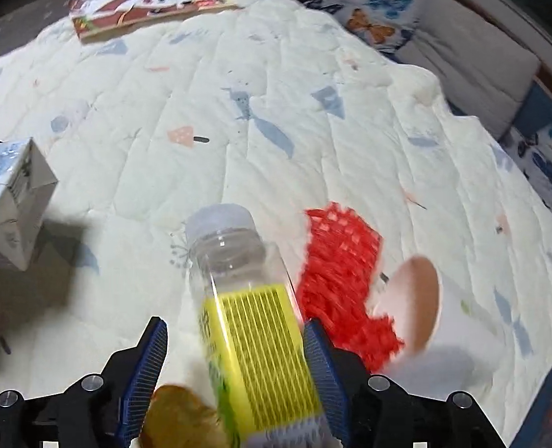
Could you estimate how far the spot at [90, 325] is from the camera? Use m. 0.147 m
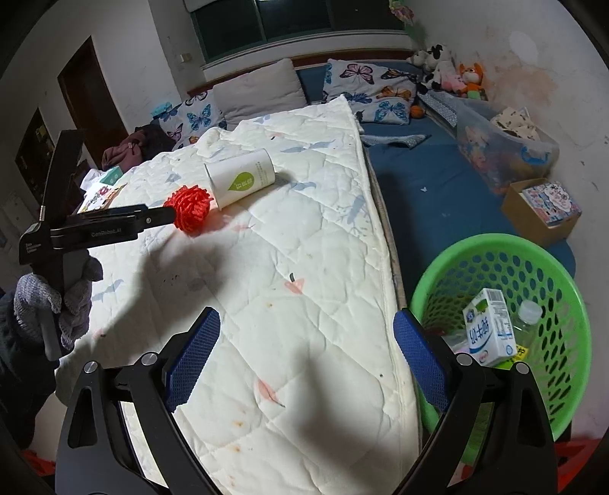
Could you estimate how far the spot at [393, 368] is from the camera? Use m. 0.138 m
